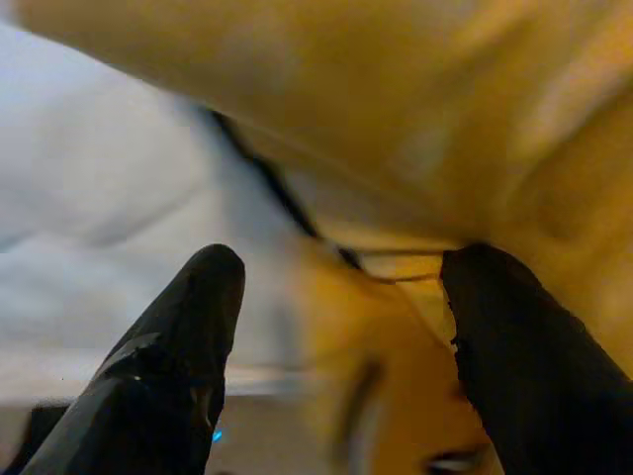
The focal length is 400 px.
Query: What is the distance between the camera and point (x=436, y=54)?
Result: 62 millimeters
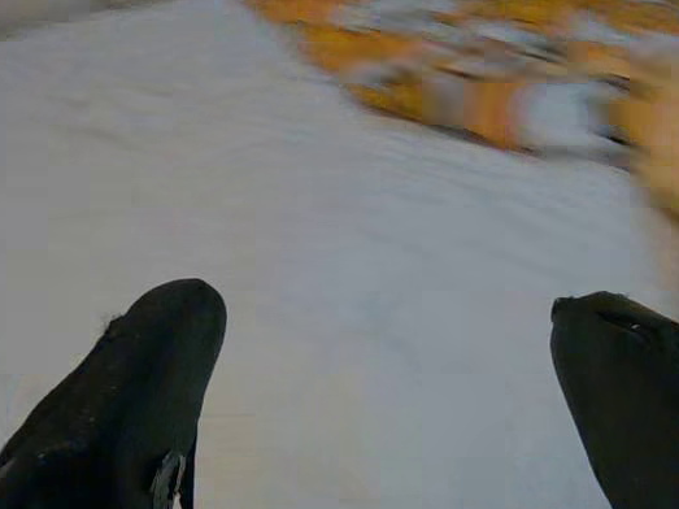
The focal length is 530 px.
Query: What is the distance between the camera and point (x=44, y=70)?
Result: 892 millimeters
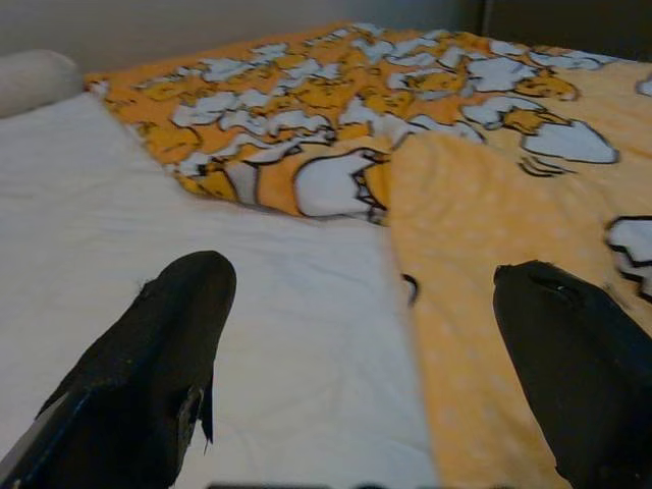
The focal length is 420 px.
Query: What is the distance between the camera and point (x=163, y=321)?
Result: 68 millimeters
